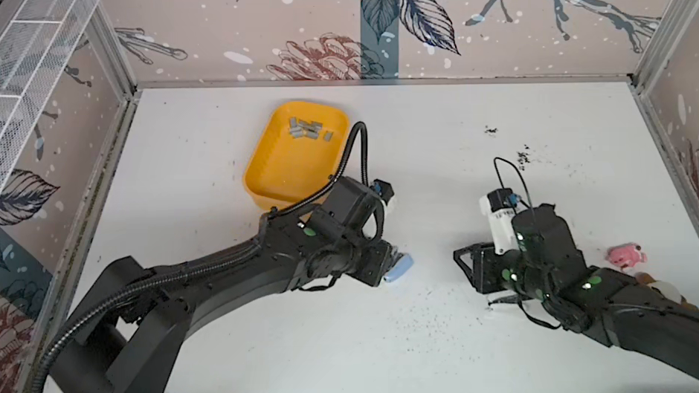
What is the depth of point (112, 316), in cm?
50.4
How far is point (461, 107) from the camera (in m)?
1.192
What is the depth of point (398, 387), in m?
0.826
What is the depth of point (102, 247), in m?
0.982
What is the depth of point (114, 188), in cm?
107.1
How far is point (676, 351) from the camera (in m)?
0.535
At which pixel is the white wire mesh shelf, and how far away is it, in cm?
(2, 82), 80.1 cm
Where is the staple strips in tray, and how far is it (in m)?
(297, 128), 1.147 m
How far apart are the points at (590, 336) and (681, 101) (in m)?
0.700
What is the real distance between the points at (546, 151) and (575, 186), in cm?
9.5
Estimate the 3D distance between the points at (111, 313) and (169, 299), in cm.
6.9
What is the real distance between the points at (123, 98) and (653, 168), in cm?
117.2
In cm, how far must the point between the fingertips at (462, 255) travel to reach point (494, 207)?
12.5
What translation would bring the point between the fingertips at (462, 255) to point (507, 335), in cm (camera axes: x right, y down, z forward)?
7.2, 12.9, -0.4
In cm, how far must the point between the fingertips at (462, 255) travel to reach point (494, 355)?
16.3
